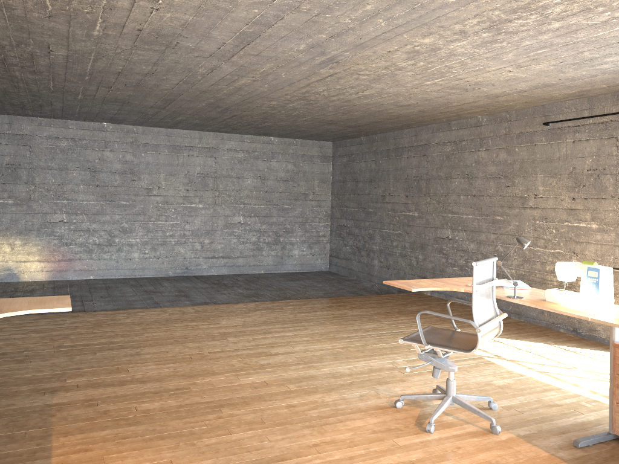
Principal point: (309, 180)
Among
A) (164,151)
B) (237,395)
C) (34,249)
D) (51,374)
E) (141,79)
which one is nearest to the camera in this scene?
(237,395)

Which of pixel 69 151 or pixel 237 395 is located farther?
pixel 69 151

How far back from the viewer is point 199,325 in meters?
5.57

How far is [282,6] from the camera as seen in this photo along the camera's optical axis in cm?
323

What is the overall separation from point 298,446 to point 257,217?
7253mm

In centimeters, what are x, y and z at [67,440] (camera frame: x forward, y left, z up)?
(291, 132, -142)

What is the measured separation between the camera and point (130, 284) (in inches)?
331

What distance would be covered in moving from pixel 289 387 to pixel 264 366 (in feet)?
1.68

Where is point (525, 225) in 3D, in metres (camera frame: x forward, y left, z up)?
(6.29, -2.54, -0.53)

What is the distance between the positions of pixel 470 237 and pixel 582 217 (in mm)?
1701

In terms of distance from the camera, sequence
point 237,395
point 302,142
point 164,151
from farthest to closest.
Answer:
point 302,142 > point 164,151 > point 237,395

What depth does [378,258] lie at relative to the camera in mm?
9084

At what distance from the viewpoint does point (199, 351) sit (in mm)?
4643

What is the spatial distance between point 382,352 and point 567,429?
1.78 m

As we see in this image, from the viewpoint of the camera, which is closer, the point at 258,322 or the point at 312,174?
the point at 258,322

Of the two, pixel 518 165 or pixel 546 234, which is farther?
pixel 518 165

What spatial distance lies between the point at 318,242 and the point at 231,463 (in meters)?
7.92

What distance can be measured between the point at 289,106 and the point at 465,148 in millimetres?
2495

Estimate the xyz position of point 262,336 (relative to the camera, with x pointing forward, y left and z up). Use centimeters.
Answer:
(521, 46, -152)

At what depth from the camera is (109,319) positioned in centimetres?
569

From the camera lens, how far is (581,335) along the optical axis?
5.56 meters

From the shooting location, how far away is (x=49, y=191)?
8565 mm

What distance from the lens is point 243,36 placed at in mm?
3861
